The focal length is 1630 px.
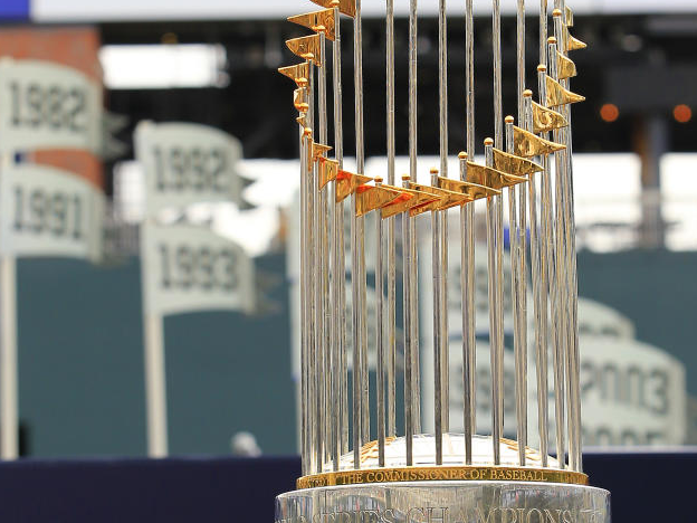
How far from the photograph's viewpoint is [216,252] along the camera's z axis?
371 inches

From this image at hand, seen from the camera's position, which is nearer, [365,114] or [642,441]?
[642,441]

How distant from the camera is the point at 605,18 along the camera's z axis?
596 inches

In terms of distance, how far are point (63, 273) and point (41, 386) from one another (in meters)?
1.03

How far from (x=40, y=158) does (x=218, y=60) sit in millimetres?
2739

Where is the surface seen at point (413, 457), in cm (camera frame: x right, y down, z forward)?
(11, 32, 268)

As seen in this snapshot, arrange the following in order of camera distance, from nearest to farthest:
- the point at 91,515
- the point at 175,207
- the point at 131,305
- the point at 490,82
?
1. the point at 91,515
2. the point at 175,207
3. the point at 131,305
4. the point at 490,82

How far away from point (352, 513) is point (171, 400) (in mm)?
11258

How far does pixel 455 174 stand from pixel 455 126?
34.2ft

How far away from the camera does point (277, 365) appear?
544 inches

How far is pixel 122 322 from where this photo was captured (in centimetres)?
1394

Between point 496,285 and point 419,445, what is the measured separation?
316 mm

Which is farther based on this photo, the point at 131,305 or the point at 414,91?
the point at 131,305

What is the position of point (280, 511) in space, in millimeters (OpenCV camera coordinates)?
(-115, 424, 2772)

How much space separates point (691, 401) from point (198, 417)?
14.9ft

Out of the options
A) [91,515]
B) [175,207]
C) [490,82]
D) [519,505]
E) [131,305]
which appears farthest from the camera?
[490,82]

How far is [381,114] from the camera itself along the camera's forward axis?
2140 centimetres

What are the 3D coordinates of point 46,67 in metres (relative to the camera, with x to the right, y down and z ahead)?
(-1.60, -1.02, 8.66)

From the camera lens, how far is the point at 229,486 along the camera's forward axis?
395 centimetres

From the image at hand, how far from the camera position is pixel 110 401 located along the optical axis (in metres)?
13.7

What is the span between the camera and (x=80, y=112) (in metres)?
8.83

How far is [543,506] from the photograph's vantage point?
2.62m

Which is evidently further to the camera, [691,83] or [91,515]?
[691,83]
